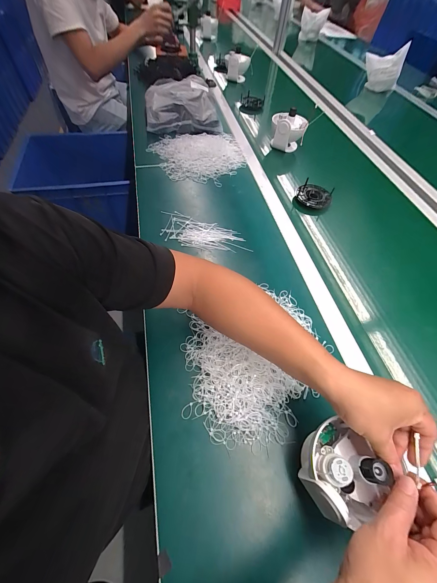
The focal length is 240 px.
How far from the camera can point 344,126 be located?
95.3cm

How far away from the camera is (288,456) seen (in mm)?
358

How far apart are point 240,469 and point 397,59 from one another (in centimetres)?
175.6

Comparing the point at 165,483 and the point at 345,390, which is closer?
the point at 345,390

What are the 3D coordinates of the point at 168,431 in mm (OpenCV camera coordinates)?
(-77, 214, 369)

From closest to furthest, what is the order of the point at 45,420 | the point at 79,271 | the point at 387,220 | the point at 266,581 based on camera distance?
1. the point at 45,420
2. the point at 79,271
3. the point at 266,581
4. the point at 387,220

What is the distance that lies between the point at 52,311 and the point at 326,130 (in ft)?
3.08

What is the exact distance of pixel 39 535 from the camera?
6.94 inches

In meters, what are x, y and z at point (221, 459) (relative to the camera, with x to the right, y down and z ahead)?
(0.004, 0.244, 0.352)

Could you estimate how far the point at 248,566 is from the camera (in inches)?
11.59

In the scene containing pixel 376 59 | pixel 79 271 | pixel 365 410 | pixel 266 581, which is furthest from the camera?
pixel 376 59

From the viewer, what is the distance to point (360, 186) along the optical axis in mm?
771

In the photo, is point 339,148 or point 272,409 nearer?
point 272,409

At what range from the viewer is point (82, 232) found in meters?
0.23

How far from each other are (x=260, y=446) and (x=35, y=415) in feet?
0.98

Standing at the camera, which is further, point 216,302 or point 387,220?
point 387,220

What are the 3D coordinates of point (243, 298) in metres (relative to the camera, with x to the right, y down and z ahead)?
(0.034, 0.009, 0.327)

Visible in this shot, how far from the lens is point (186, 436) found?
365 mm

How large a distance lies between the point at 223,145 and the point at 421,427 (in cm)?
83.8

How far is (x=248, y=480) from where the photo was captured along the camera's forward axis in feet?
1.12

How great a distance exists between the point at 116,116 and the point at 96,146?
6.80 inches

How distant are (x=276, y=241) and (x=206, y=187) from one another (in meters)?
0.28

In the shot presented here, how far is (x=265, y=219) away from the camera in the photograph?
639 mm
